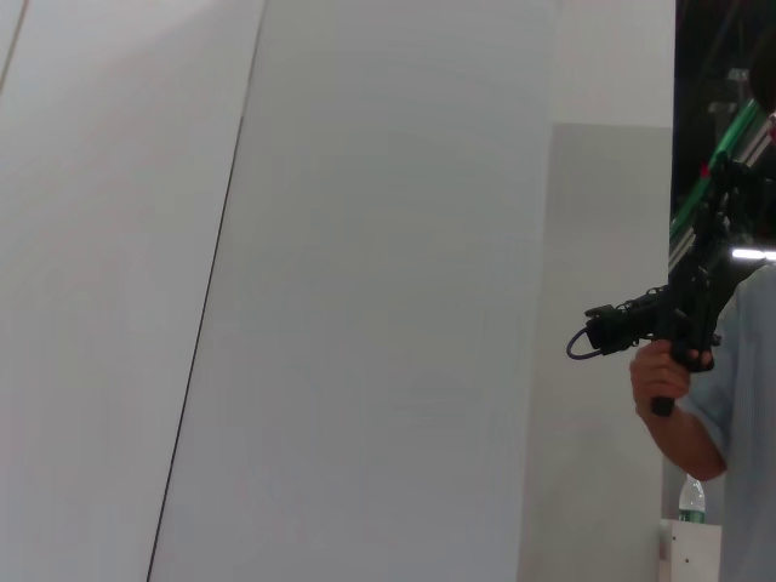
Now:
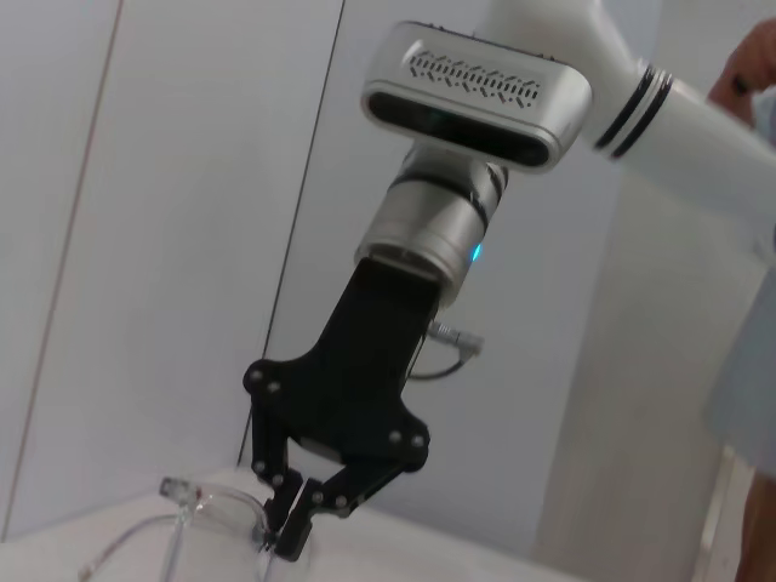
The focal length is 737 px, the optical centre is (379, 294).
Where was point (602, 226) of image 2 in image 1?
[519, 459]
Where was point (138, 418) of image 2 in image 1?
out of view
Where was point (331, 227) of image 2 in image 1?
[213, 487]
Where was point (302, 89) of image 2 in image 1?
[174, 332]
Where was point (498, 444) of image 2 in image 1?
out of view
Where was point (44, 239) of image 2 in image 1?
out of view
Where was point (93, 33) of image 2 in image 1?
out of view
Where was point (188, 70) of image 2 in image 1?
[32, 331]
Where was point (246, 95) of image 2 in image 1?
[107, 348]
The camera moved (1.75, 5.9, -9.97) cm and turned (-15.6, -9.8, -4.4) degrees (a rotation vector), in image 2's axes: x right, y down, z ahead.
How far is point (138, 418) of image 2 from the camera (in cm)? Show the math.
Same point in image 1: out of view, so can't triangulate
Depth ≈ 70.7 cm
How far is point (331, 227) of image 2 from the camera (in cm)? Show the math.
Same point in image 1: (213, 487)
Lens distortion: small
Without the rotation = (213, 487) rotated by (15.6, 9.8, 4.4) degrees = (339, 272)
Shift in y = 272 - 227 = 45 px
Pixels from centre = 272 - 294 = -22 px
Depth = (focal length * move down - pixels from centre * move ahead) / shift = (737 * 5.9 - (-22) * (-9.97)) / 45 = (4348.3 - 219.34) / 45 = 4128.96 / 45 = 91.8 cm
